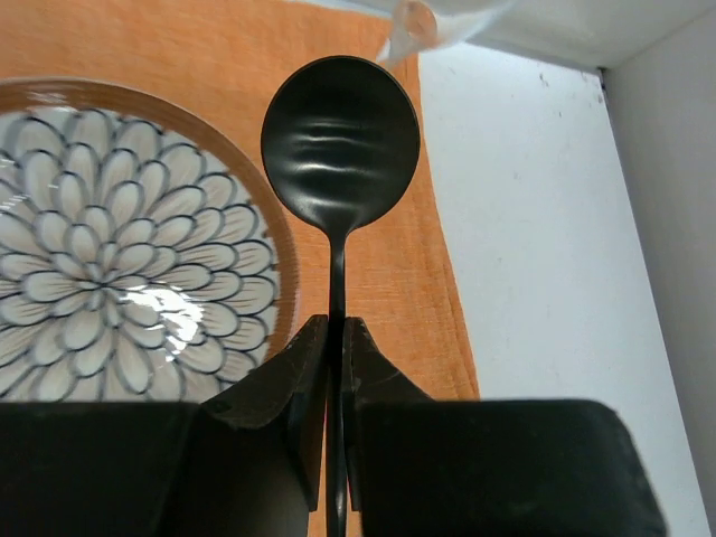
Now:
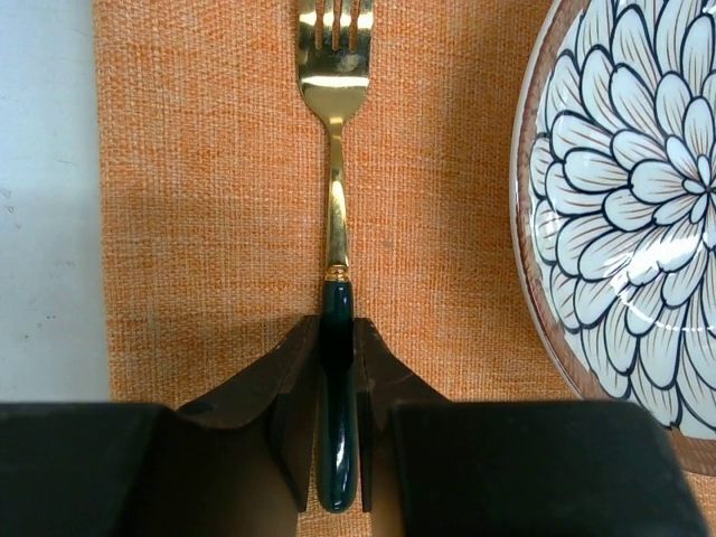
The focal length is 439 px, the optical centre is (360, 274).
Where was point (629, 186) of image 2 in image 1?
[19, 292]
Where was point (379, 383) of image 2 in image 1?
on the gripper
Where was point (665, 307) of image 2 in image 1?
[78, 378]
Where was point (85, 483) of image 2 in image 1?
on the gripper
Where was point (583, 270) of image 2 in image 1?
out of view
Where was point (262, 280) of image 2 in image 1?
out of view
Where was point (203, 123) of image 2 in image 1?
out of view
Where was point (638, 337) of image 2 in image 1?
hidden
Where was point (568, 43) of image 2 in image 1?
out of view
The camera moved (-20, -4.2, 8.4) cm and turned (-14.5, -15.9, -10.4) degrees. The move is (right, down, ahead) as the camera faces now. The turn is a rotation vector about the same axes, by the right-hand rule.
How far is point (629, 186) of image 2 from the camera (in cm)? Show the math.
Same point in image 1: (19, 292)
Lens distortion: small
Without the rotation = (19, 292) rotated by (14.5, 15.9, 10.4) degrees = (186, 140)
Disparity in x = 186 - 629 = -443 px
Pixels from centre = 186 - 360 = -174 px
Depth = (focal length * move right - pixels from centre * move ahead) / disparity = (439 * (-20) - (-174) * 8.4) / (-443) = (-8780 - (-1461.6)) / (-443) = -7318.4 / (-443) = 16.5 cm
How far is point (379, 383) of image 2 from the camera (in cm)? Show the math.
Same point in image 1: it moves with the camera, so can't triangulate
Estimated depth ~ 8.5 cm
